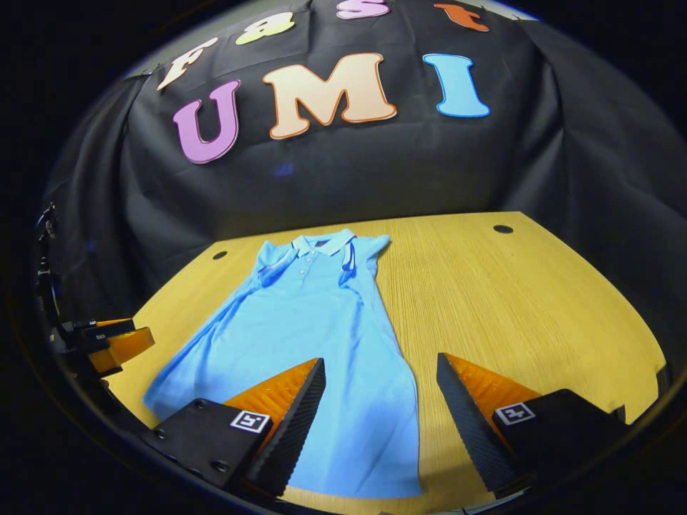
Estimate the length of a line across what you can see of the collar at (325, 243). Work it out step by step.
Physical span ≈ 14.2 cm
Opposite edges: (296, 248), (350, 240)
Apparent span = √((350 − 296)² + (248 − 240)²) = 55 px
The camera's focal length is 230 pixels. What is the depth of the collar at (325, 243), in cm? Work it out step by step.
Distance from the camera = focal length × physical span / apparent span = 230 × 14.2 / 55 = 59.4 cm
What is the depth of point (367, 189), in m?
0.628
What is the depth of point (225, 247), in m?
0.670
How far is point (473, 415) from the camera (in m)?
0.071
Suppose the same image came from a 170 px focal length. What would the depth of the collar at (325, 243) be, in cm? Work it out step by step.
Distance from the camera = focal length × physical span / apparent span = 170 × 14.2 / 55 = 43.9 cm
